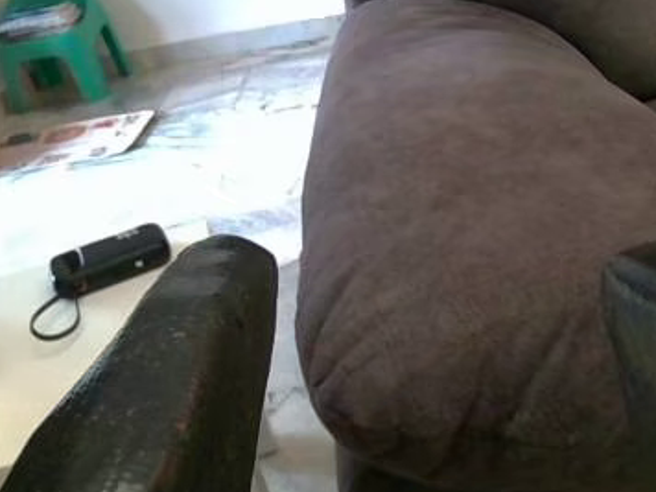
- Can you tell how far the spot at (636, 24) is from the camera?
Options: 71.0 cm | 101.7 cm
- 71.0 cm
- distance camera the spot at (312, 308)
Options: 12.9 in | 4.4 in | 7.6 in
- 12.9 in
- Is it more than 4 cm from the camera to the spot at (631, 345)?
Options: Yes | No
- Yes
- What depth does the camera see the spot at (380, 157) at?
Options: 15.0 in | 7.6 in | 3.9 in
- 15.0 in
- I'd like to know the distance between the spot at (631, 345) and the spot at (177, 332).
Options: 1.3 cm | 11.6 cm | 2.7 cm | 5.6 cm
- 5.6 cm
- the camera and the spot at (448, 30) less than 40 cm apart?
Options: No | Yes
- No
